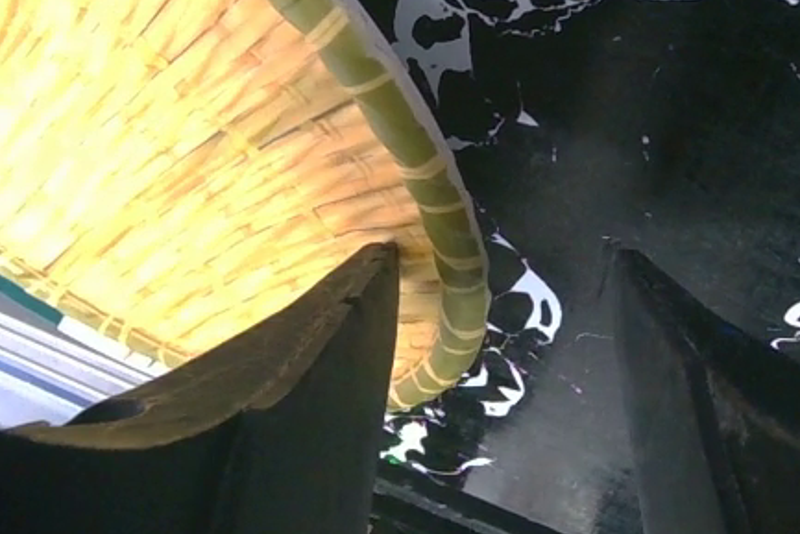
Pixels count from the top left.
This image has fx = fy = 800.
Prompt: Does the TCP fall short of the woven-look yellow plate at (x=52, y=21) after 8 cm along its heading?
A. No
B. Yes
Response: A

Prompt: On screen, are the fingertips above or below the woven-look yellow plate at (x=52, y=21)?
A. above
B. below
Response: B

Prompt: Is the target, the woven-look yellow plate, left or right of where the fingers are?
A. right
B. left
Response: B

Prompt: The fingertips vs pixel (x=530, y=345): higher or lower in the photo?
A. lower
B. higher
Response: B

